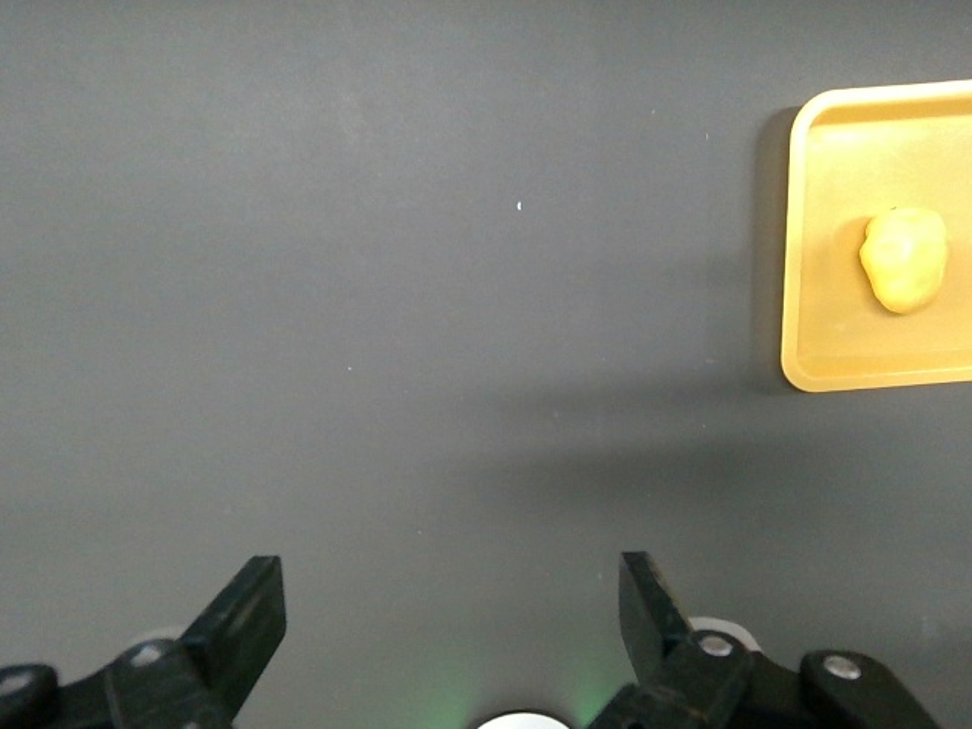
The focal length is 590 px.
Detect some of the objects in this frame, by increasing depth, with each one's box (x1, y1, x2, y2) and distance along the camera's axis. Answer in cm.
yellow bell pepper: [860, 208, 948, 314]; 49.8 cm
yellow tray: [781, 80, 972, 392]; 52.6 cm

